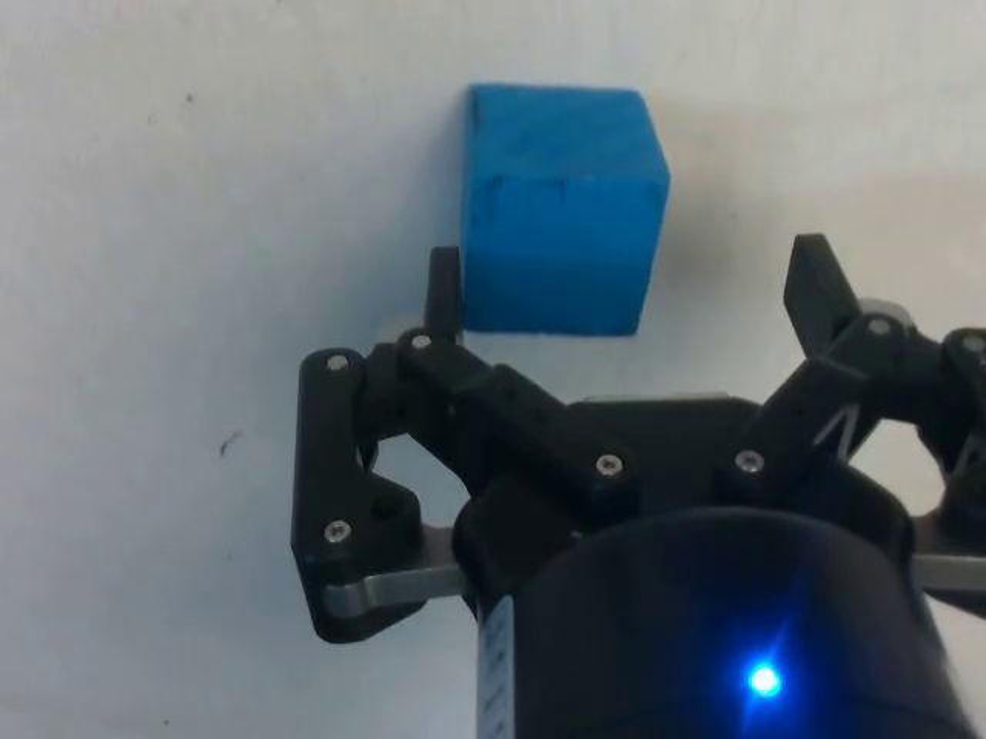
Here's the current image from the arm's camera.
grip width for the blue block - 5.0 centimetres
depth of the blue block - 22.7 centimetres
